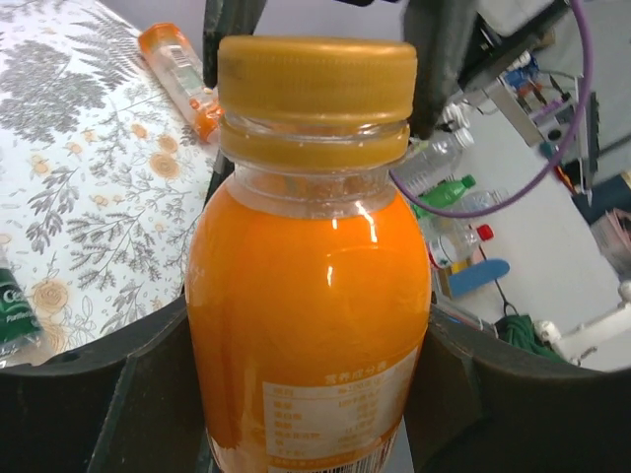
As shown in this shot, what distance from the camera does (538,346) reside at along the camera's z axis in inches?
34.05

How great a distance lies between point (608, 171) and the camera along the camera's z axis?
2324 mm

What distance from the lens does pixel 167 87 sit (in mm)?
550

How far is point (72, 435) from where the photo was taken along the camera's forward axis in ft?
0.183

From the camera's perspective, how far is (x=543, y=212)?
221.4 cm

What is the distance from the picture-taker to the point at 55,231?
1.210 feet

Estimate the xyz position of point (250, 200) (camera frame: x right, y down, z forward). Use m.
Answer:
(-0.012, -0.008, 0.081)

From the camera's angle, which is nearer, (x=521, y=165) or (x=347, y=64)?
(x=347, y=64)

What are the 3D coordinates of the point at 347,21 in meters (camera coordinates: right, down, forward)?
(0.067, -0.370, 0.648)

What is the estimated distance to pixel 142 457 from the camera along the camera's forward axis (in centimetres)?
7.5

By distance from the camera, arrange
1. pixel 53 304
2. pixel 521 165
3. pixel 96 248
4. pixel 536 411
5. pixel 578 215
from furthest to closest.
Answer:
1. pixel 521 165
2. pixel 578 215
3. pixel 96 248
4. pixel 53 304
5. pixel 536 411

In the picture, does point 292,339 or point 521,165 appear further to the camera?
point 521,165

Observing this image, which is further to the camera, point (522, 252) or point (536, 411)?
point (522, 252)

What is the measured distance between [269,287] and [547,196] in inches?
101.66

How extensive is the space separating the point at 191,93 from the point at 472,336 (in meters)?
0.537

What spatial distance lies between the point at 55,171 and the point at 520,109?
766mm

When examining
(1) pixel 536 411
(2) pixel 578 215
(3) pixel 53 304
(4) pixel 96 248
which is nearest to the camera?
(1) pixel 536 411

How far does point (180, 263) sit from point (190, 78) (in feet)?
0.897

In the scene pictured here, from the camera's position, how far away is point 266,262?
0.250 feet

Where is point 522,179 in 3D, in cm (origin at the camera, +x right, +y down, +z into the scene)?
(127.2, -35.8, 227.8)

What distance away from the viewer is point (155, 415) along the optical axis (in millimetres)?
81

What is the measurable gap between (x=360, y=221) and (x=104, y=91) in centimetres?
52.6

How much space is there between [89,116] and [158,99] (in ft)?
0.390
